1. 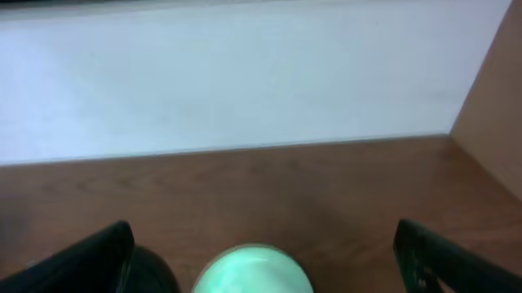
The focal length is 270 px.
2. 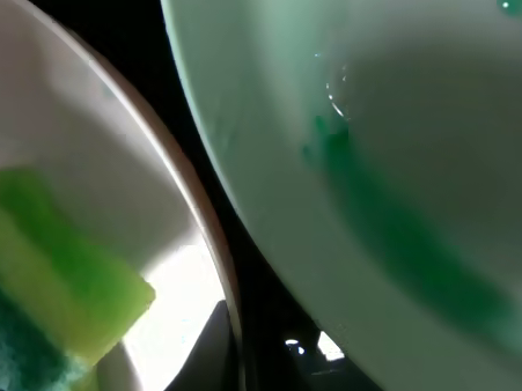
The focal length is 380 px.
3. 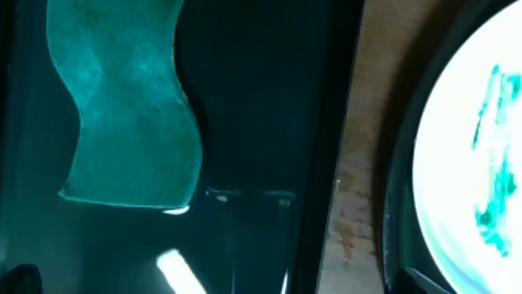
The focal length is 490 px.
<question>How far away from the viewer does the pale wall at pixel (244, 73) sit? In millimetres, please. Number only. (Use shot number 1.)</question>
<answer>603</answer>
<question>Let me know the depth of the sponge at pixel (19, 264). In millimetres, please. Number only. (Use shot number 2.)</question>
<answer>75</answer>
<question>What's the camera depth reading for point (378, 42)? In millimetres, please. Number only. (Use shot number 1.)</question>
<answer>580</answer>
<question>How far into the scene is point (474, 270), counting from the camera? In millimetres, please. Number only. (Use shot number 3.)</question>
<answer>273</answer>
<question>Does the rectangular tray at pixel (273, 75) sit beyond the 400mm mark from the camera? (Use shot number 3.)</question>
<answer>No</answer>
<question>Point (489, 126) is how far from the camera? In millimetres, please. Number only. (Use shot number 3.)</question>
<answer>266</answer>
